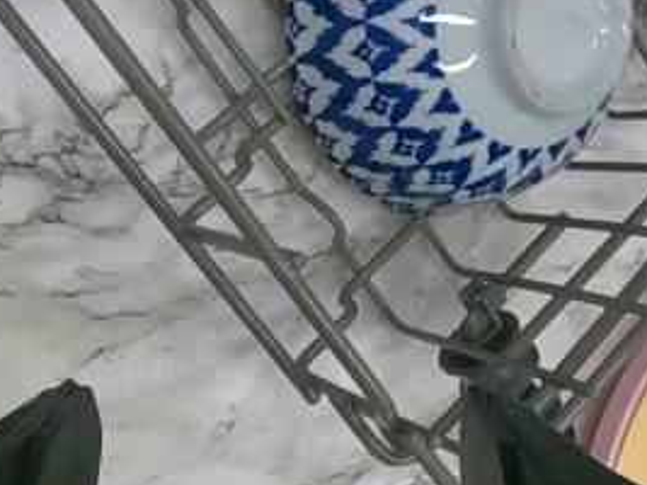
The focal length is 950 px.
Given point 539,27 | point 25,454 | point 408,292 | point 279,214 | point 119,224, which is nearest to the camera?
point 25,454

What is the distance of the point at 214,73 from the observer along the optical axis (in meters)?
0.285

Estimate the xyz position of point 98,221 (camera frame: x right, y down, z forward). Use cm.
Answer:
(-6.6, -0.6, 27.9)

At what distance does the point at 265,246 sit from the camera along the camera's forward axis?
0.636 feet

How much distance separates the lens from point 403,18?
25.6 cm

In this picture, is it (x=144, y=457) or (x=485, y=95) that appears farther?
(x=144, y=457)

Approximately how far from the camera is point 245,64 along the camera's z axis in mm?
283

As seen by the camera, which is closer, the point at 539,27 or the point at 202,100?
the point at 539,27

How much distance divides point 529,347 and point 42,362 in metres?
0.145

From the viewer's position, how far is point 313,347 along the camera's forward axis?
0.291 metres

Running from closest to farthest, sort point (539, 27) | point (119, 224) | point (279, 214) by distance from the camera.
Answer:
point (539, 27)
point (119, 224)
point (279, 214)

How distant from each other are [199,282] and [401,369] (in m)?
0.085

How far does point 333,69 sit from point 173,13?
0.051m

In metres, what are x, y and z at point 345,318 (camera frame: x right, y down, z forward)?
(0.007, 0.024, 0.298)

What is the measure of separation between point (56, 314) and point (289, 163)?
86 mm

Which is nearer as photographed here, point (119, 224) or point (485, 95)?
point (485, 95)

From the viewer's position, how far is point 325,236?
1.036 ft

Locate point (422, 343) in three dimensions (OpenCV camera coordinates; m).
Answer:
(0.036, 0.036, 0.341)

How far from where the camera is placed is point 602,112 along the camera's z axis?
29.8 cm

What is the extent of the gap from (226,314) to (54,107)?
0.271 ft

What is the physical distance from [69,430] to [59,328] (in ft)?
0.505

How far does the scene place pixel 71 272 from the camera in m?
0.277

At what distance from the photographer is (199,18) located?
0.936 feet
